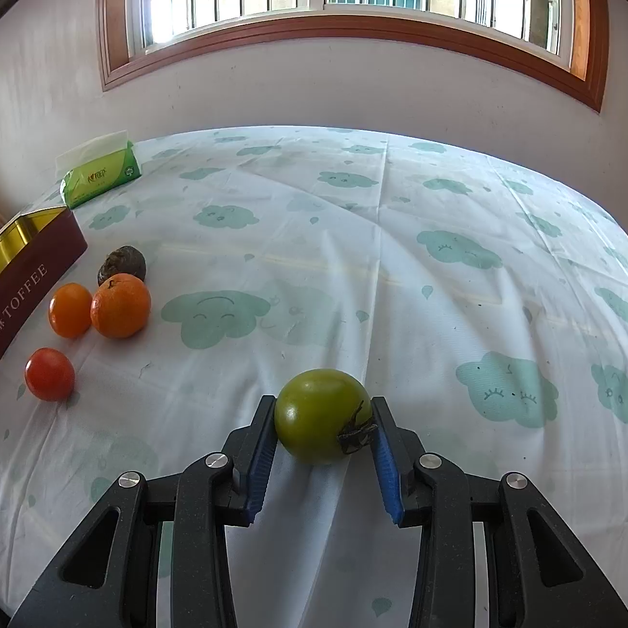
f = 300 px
Towing the green tissue pack and the dark fruit at <128, 260> away from the lens together, is the green tissue pack the trailing one?
Answer: No.
Suppose the green tomato at <324, 419> is rotated so it points at the green tissue pack. Does it then point right or left in the camera's view?
Answer: Left.
In pixel coordinates with the origin at the top-left and y increasing downward, which has the larger y value: the green tomato at <324, 419> or the green tissue pack?
Answer: The green tomato.
Exchanging the dark fruit at <128, 260> with the green tomato at <324, 419>, does the green tomato at <324, 419> travel toward the image's left or right side?
Answer: Left.
Pulled directly away from the camera, would the green tomato at <324, 419> lead the way ahead of the green tissue pack?
Answer: No.
